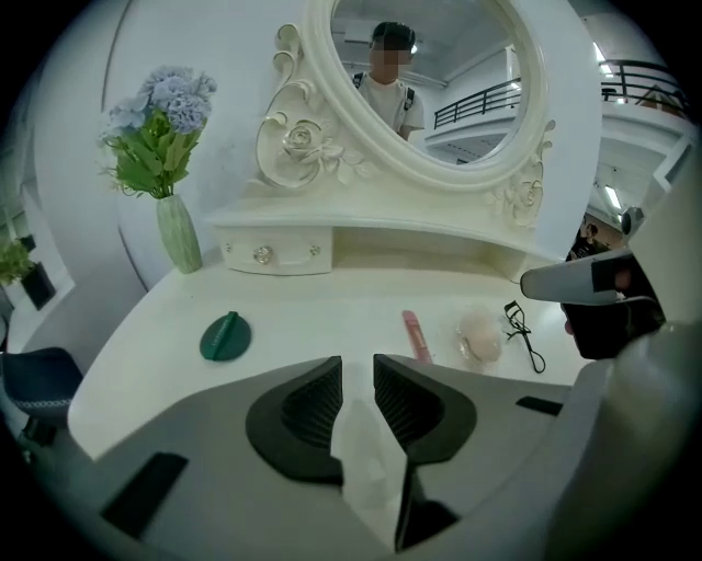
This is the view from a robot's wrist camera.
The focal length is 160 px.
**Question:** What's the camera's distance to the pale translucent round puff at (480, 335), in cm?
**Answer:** 13.8

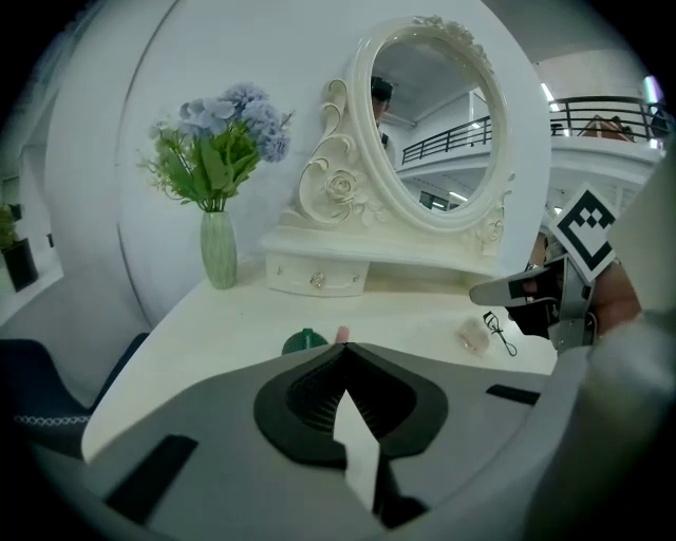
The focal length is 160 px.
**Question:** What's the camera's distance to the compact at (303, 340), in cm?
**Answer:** 16.6

